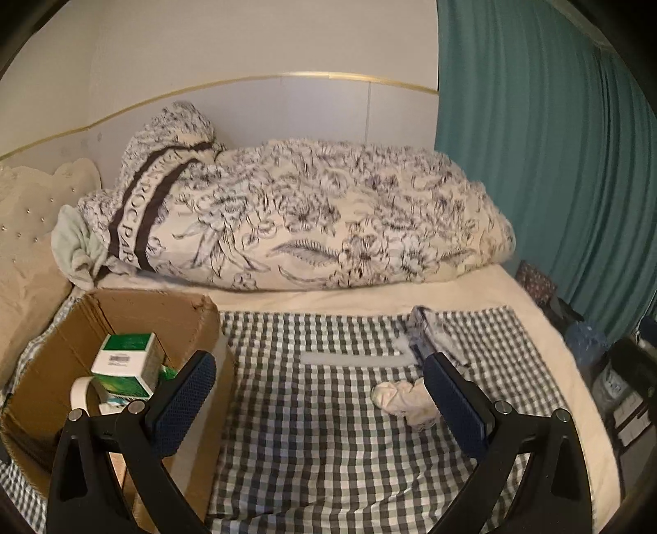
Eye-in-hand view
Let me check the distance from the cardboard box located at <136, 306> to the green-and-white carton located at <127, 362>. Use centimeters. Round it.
7 centimeters
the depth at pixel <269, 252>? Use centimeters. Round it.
47 centimeters
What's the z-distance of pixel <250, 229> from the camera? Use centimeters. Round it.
47 centimeters
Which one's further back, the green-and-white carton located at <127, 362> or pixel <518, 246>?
Pixel <518, 246>
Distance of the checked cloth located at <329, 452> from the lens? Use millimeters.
253 millimeters
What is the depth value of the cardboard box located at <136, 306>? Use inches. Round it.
11 inches
